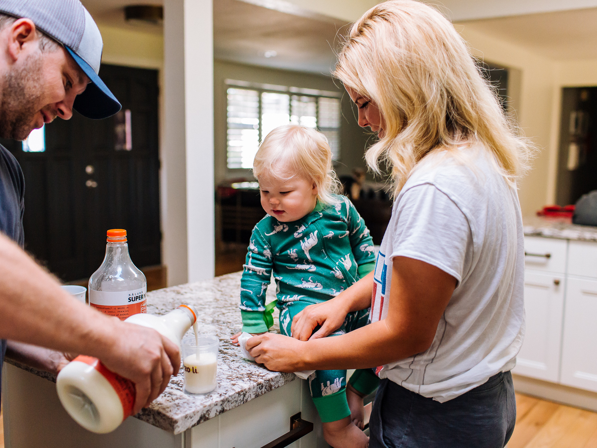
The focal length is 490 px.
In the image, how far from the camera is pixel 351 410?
1145mm

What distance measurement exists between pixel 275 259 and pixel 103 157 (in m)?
4.74

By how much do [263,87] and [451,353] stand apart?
7.73 meters

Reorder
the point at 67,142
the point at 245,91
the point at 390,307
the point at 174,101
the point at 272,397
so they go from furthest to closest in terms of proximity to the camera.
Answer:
1. the point at 245,91
2. the point at 67,142
3. the point at 174,101
4. the point at 272,397
5. the point at 390,307

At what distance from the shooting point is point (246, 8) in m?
4.33

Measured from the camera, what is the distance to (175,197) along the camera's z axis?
2647 millimetres

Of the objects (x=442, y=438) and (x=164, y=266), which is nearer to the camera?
(x=442, y=438)

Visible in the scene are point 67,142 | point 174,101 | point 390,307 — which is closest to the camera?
point 390,307

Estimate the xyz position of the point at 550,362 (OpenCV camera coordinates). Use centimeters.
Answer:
(136, 75, 267)

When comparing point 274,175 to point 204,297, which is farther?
point 204,297

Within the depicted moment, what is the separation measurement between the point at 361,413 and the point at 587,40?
5.23m

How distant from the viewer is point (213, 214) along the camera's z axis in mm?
2746

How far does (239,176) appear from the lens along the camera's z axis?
7833 millimetres

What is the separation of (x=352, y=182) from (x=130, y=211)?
2.77 m

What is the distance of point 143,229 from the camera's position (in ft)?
19.0

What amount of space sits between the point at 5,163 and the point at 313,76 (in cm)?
851

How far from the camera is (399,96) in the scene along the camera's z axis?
2.58ft

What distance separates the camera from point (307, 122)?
29.1ft

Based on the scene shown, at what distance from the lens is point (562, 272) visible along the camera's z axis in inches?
102

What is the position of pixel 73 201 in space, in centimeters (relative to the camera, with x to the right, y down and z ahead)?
(-235, -24, 516)

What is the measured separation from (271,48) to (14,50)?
625 cm

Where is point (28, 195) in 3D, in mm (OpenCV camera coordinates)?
(-2646, -276, 4842)

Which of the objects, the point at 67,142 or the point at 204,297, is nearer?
the point at 204,297
